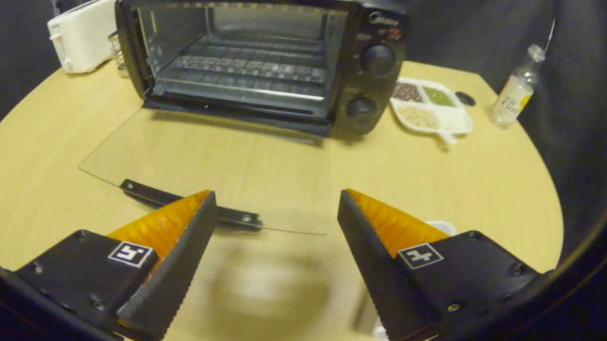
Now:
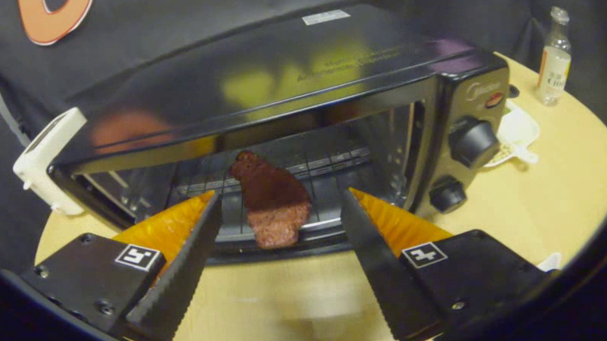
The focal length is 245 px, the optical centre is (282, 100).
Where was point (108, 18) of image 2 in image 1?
out of view
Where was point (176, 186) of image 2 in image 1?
[179, 55]
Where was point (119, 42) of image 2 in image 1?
out of view
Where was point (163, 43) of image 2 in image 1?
out of view
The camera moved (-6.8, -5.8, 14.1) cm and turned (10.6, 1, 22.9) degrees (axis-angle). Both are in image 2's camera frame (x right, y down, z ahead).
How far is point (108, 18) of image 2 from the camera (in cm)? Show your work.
Match in image 1: out of view, so can't triangulate
Estimated depth ≈ 40.5 cm
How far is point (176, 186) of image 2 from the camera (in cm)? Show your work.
Match in image 1: (179, 55)
Lens distortion: too large to triangulate
Estimated depth ≈ 25.6 cm
